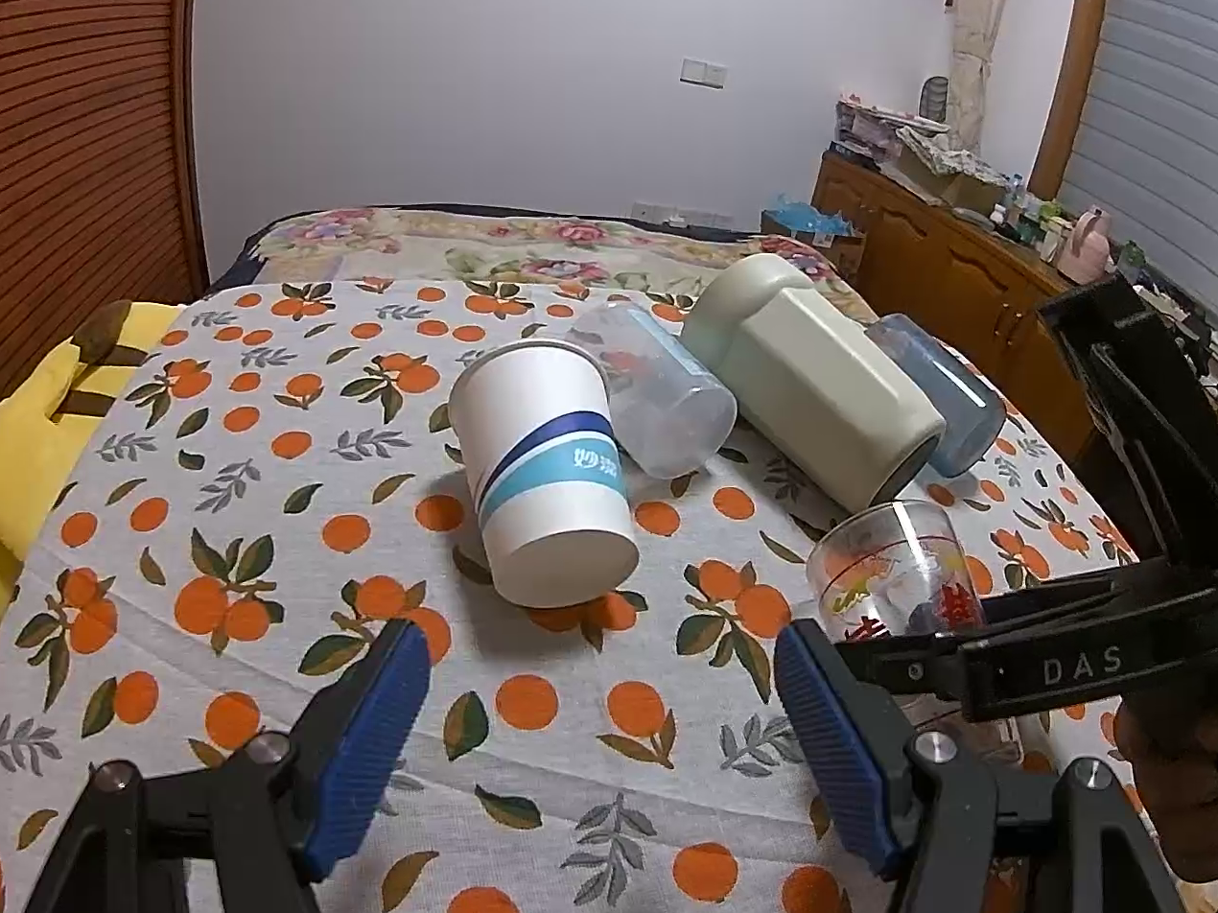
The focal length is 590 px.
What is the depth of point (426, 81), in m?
1.626
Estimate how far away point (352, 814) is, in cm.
7.3
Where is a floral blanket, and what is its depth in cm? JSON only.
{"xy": [384, 245], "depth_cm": 106.6}
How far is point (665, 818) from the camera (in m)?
0.161
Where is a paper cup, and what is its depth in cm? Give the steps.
Pixel: (527, 406)
Opposite edges: (511, 344), (580, 601)
Span in the image = √((580 − 511)² + (601 − 344)²) = 266 px
Physical span ≈ 10.0 cm
Depth = focal length × physical span ÷ span in the image = 590 × 10.0 ÷ 266 = 22.2 cm
